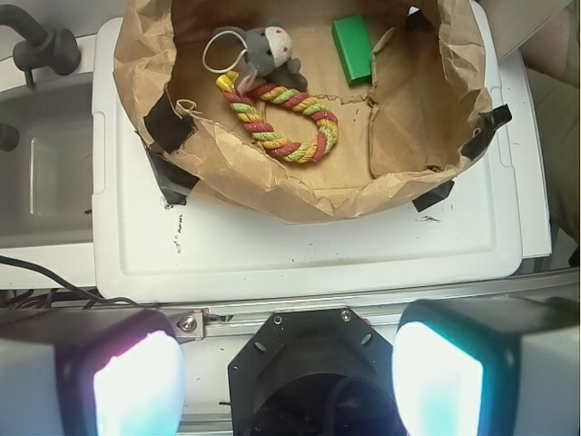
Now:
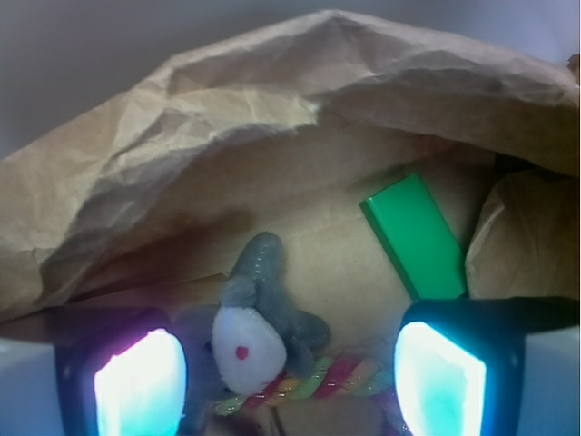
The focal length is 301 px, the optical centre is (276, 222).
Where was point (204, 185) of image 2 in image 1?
out of view
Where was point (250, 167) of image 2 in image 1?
out of view
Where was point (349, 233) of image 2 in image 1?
[323, 44]
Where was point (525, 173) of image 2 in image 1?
[418, 30]
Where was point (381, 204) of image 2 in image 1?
[340, 26]
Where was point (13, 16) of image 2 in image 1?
out of view
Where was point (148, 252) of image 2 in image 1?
[222, 27]
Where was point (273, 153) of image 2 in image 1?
out of view
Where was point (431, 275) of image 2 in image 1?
[356, 63]
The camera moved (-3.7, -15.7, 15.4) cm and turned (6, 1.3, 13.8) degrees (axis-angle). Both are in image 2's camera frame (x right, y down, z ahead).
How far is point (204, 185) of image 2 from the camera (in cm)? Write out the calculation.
Match in image 1: out of view, so can't triangulate
Depth: about 12.8 cm
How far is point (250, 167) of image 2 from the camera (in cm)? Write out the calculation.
Match in image 1: out of view, so can't triangulate
Depth: about 12.9 cm
